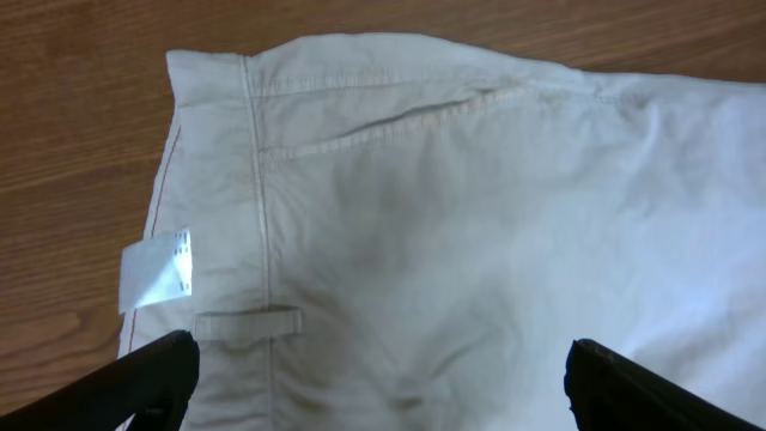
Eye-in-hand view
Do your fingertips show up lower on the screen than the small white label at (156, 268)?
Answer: yes
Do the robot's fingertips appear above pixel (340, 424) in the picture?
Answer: yes
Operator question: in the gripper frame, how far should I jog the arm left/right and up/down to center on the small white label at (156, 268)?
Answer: 12.1 centimeters left, 4.4 centimeters down
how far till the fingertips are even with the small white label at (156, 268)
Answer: ~10.2 centimeters
